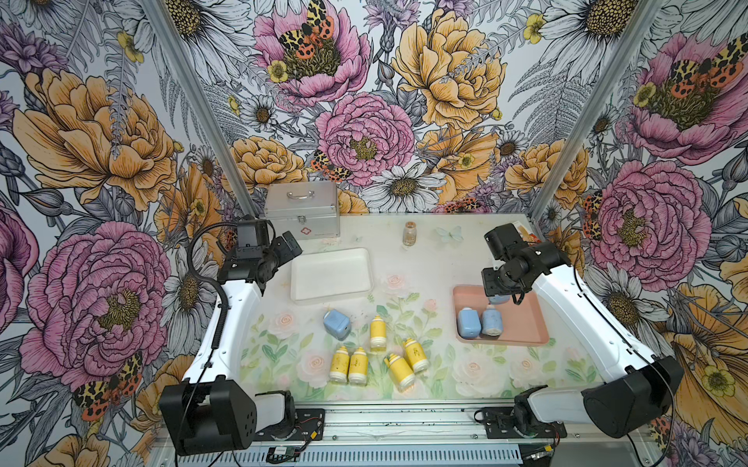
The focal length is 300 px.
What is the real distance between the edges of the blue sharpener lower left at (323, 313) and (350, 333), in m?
0.10
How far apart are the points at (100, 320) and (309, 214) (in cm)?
62.0
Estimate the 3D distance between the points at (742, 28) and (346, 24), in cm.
81.3
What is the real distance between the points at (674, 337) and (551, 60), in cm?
77.6
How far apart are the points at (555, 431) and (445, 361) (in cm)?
30.3
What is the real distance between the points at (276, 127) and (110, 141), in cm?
45.7
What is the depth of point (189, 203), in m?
0.87
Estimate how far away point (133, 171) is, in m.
0.67
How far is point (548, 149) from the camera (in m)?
1.05
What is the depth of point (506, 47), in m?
0.81
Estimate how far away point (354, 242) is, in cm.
116.1
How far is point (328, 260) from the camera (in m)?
1.08
